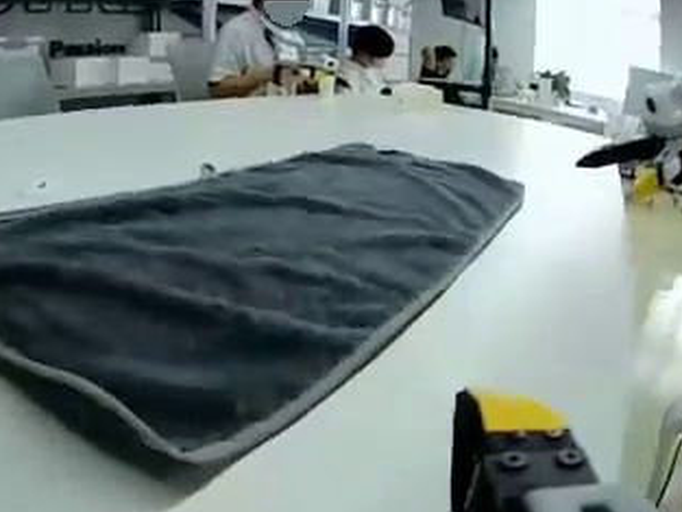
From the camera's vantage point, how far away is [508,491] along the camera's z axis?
80 mm

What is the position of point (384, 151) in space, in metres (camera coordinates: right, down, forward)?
(0.078, -0.177, 0.783)

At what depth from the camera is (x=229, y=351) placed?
0.24 metres

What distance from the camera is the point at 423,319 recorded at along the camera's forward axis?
12.82 inches

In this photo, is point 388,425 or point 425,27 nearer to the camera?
point 388,425

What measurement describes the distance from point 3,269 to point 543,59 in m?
7.14

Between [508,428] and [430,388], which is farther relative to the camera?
[430,388]

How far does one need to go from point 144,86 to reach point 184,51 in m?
0.55

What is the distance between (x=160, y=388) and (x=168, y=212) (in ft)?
0.80

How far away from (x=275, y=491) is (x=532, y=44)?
7.21 m

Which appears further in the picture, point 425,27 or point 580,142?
point 425,27

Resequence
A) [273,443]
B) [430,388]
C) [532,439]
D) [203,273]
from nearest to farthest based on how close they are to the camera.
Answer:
[532,439]
[273,443]
[430,388]
[203,273]

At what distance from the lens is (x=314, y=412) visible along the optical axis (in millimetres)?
230

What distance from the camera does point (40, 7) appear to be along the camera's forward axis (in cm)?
202.3

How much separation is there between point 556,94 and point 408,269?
4.08 meters

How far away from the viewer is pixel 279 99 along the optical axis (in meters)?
1.47

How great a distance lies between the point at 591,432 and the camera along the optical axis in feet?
0.74

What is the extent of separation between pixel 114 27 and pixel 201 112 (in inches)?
85.66

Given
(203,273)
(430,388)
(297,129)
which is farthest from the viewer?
(297,129)

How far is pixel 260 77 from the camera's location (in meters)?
1.68

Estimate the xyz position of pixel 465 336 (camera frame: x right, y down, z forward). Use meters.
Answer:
(0.087, 0.057, 0.311)

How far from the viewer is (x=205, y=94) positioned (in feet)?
6.22

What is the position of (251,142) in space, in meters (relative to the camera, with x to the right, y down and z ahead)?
(-0.160, -0.205, 0.806)
